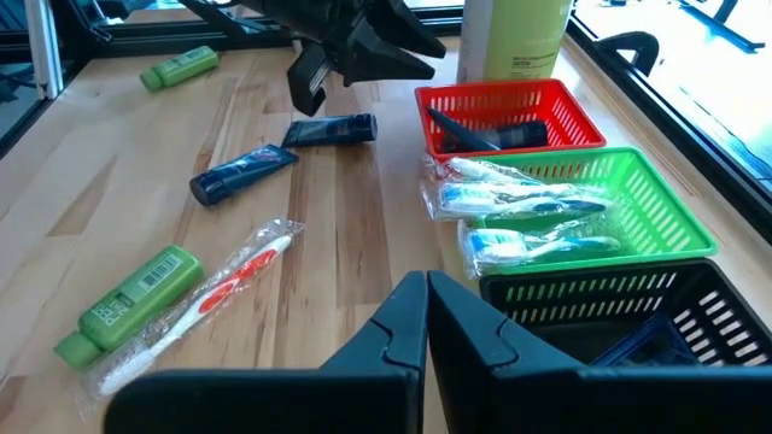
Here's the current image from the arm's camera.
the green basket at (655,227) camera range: 29.6 cm
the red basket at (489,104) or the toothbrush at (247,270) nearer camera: The toothbrush
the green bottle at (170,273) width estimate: 3.3 cm
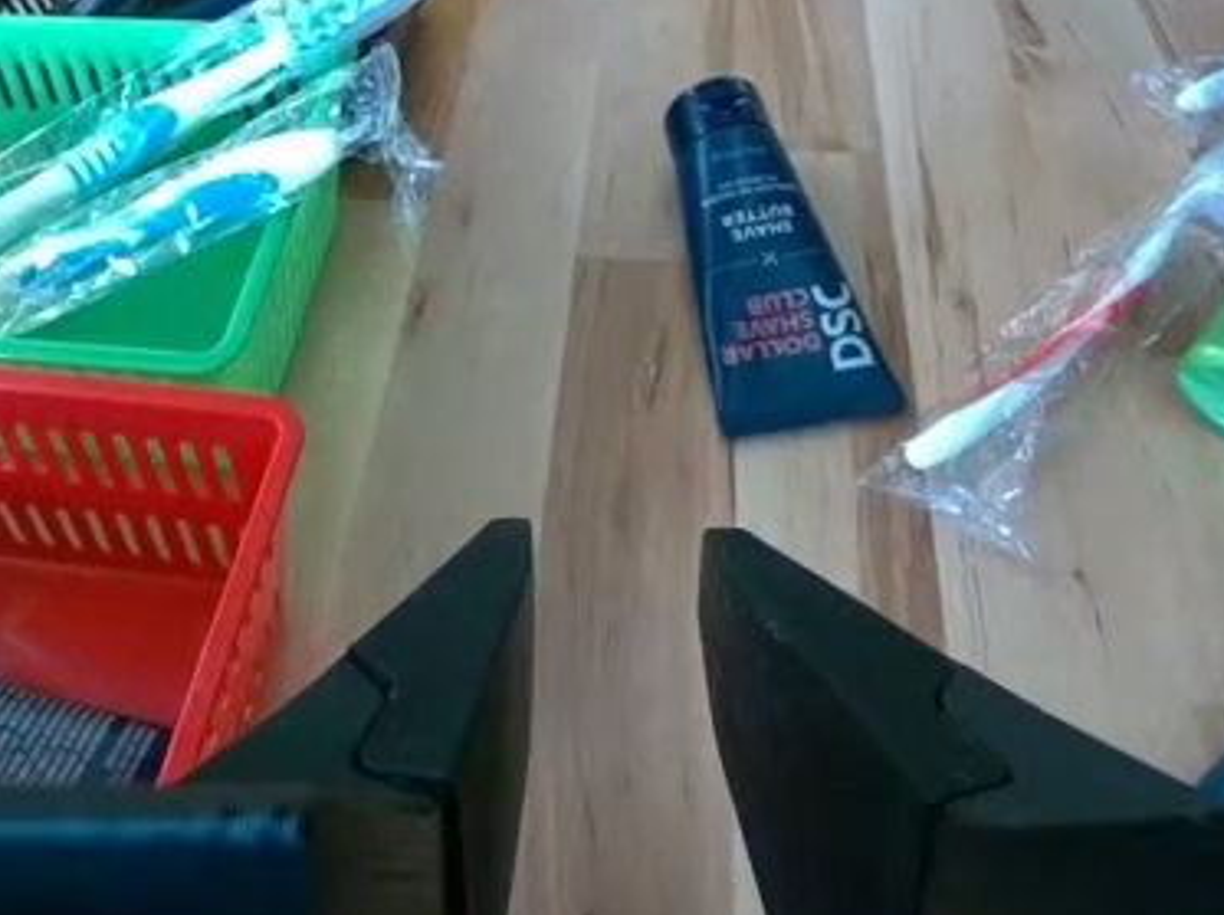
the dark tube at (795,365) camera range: 25.9 cm
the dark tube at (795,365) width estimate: 3.7 cm
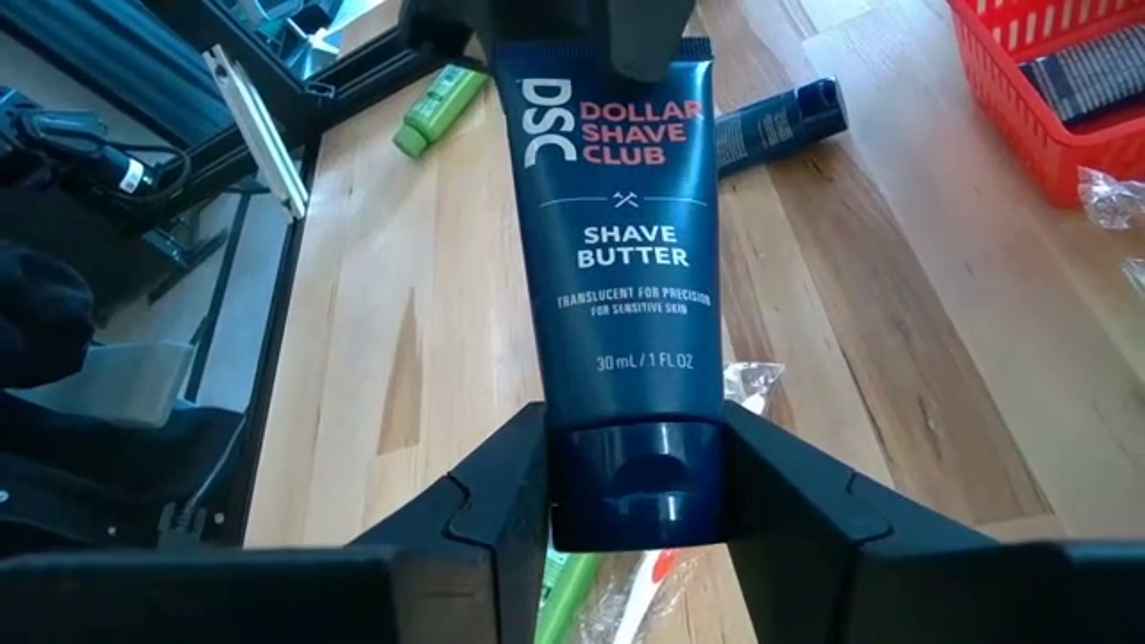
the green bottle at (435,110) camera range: 44.4 cm
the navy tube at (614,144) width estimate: 3.2 cm
